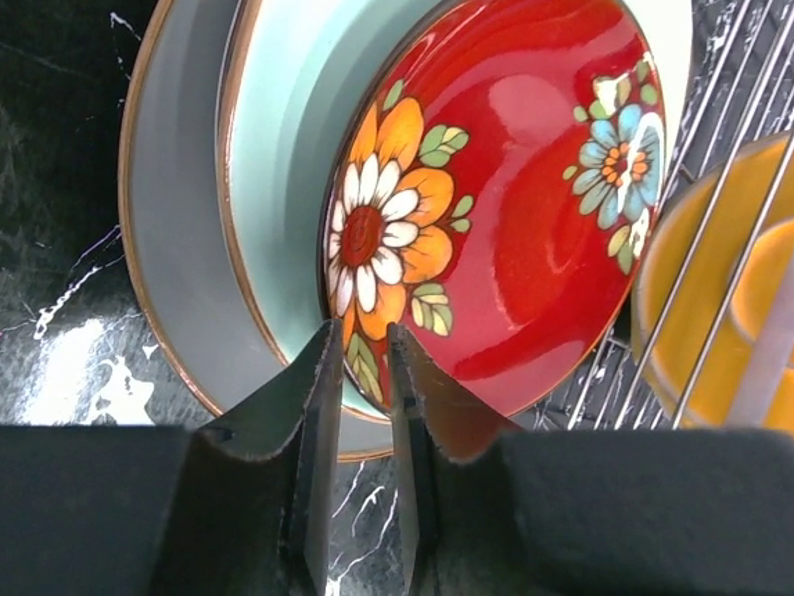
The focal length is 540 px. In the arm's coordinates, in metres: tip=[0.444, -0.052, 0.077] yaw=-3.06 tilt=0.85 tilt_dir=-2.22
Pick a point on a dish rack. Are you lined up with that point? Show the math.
Dish rack: pixel (754, 89)
Where the gripper would land if lowered straight down: (263, 280)
Gap right in the image ≈ 0.399 m
Gap up in the image ≈ 0.084 m
Image right, in the arm's axes = (cos(yaw), sin(yaw)) = (cos(-3.06), sin(-3.06)) = (-0.997, -0.082)
Image up, in the arm's axes = (-sin(yaw), cos(yaw)) = (0.082, -0.997)
Move = gap right × image right + gap up × image up = 0.399 × (-0.997, -0.082) + 0.084 × (0.082, -0.997) = (-0.391, -0.116) m
New position = tip + move = (0.444, -0.052) + (-0.391, -0.116) = (0.053, -0.168) m
Distance to move = √((-0.391)² + (-0.116)²) = 0.408 m
Lined up (within 0.02 m)? 0.408 ≥ 0.02, so no
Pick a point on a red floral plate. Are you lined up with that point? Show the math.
Red floral plate: pixel (499, 183)
Where the gripper would land if lowered straight down: (263, 280)
Gap right in the image ≈ 0.062 m
Gap up in the image ≈ 0.037 m
Image right, in the arm's axes = (cos(yaw), sin(yaw)) = (cos(-3.06), sin(-3.06)) = (-0.997, -0.082)
Image up, in the arm's axes = (-sin(yaw), cos(yaw)) = (0.082, -0.997)
Move = gap right × image right + gap up × image up = 0.062 × (-0.997, -0.082) + 0.037 × (0.082, -0.997) = (-0.059, -0.042) m
New position = tip + move = (0.444, -0.052) + (-0.059, -0.042) = (0.385, -0.094) m
Distance to move = √((-0.059)² + (-0.042)²) = 0.072 m
Lined up (within 0.02 m)? 0.072 ≥ 0.02, so no
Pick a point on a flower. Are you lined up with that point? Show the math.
Flower: pixel (388, 246)
Where the gripper would land if lowered straight down: (263, 280)
Gap right in the image ≈ 0.017 m
Gap up in the image ≈ 0.021 m
Image right, in the arm's axes = (cos(yaw), sin(yaw)) = (cos(-3.06), sin(-3.06)) = (-0.997, -0.082)
Image up, in the arm's axes = (-sin(yaw), cos(yaw)) = (0.082, -0.997)
Move = gap right × image right + gap up × image up = 0.017 × (-0.997, -0.082) + 0.021 × (0.082, -0.997) = (-0.015, -0.022) m
New position = tip + move = (0.444, -0.052) + (-0.015, -0.022) = (0.429, -0.074) m
Distance to move = √((-0.015)² + (-0.022)²) = 0.027 m
Lined up (within 0.02 m)? 0.027 ≥ 0.02, so no
